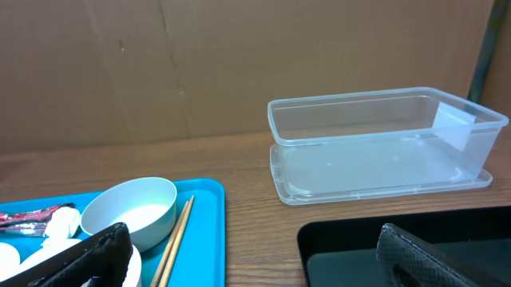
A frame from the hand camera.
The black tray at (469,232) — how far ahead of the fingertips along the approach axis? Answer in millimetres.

156 mm

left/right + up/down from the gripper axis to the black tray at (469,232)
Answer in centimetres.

Right: 24.8 cm and down: 14.6 cm

